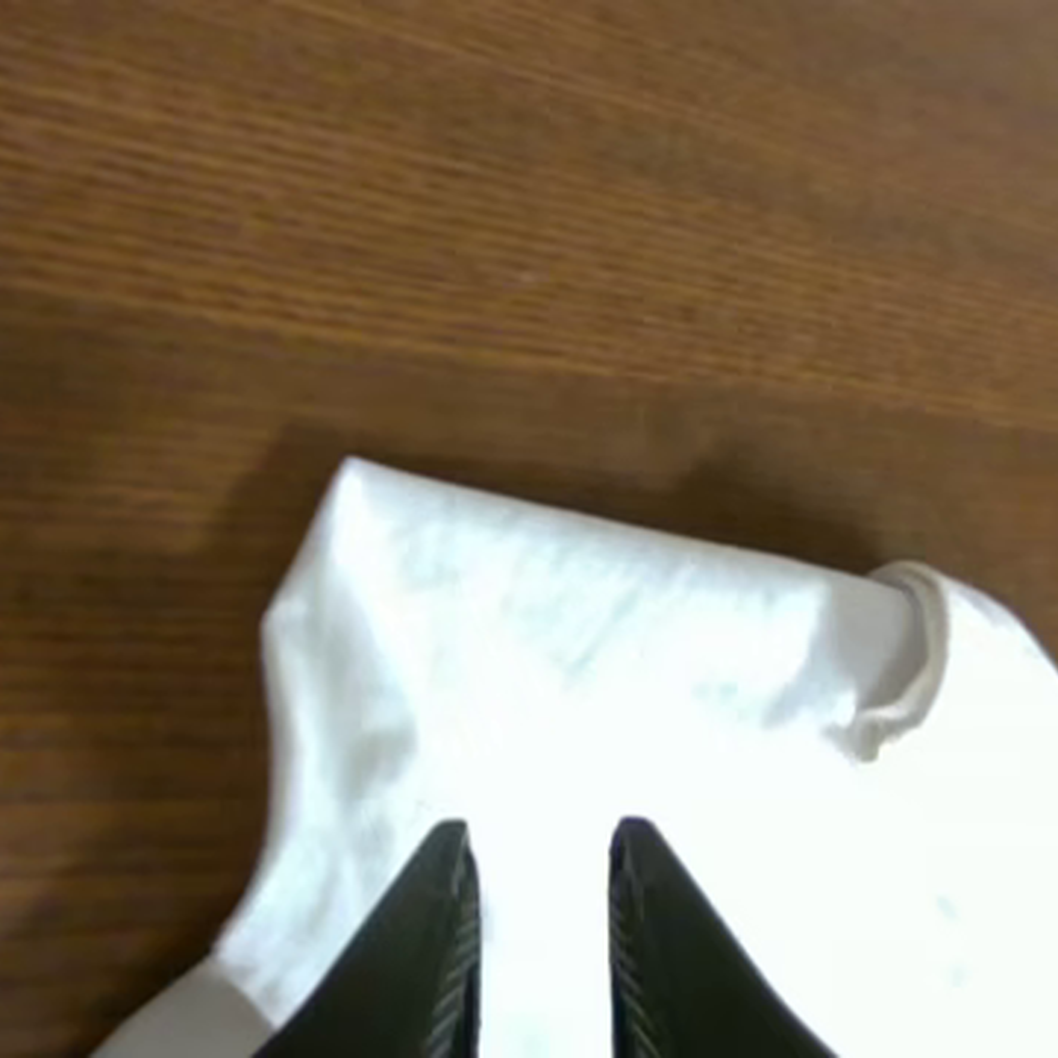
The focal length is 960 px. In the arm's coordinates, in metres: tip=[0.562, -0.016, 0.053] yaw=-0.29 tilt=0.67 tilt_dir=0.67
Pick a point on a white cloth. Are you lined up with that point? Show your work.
White cloth: at (553, 671)
Spot straight below the gripper: (406, 781)
Error right in the picture ≈ 0.021 m
Error up in the picture ≈ 0.016 m
Picture right, in the arm's axes = (cos(yaw), sin(yaw)) = (cos(-0.29), sin(-0.29)) = (0.958, -0.286)
Picture up, in the arm's axes = (-sin(yaw), cos(yaw)) = (0.286, 0.958)
Move = error right × picture right + error up × picture up = 0.021 × (0.958, -0.286) + 0.016 × (0.286, 0.958) = (0.025, 0.009) m
Target = tip + move = (0.562, -0.016) + (0.025, 0.009) = (0.587, -0.007) m
Distance to move = √(0.025² + 0.009²) = 0.027 m
Lined up (within 0.02 m)? 0.027 ≥ 0.02, so no
